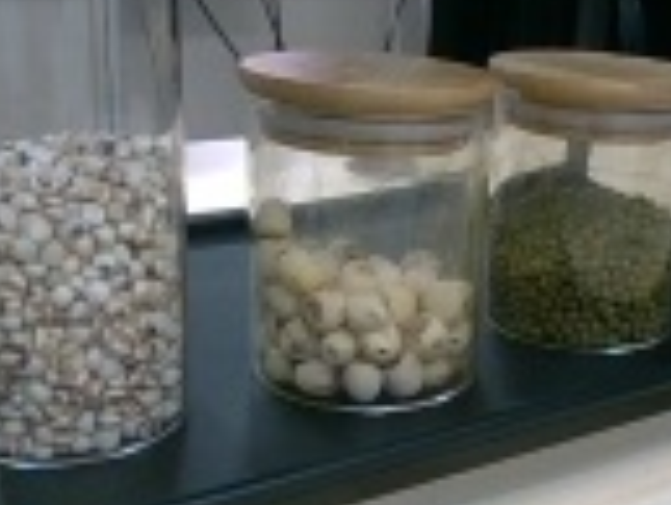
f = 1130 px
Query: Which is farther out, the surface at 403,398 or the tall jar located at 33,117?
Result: surface at 403,398
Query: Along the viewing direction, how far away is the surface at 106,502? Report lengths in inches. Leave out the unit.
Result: 10.7
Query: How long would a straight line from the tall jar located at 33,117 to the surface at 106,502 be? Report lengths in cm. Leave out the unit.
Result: 9.0
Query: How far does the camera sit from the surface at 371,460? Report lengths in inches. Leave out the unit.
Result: 11.0
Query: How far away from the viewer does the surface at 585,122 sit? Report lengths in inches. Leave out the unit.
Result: 13.8
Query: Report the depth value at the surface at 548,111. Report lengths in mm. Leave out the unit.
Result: 355
